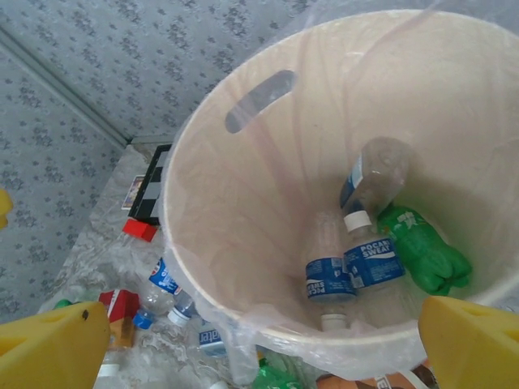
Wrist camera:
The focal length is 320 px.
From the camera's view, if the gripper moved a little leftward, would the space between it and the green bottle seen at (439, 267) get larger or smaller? larger
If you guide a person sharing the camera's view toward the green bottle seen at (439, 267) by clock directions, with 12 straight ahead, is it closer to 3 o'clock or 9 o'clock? 3 o'clock
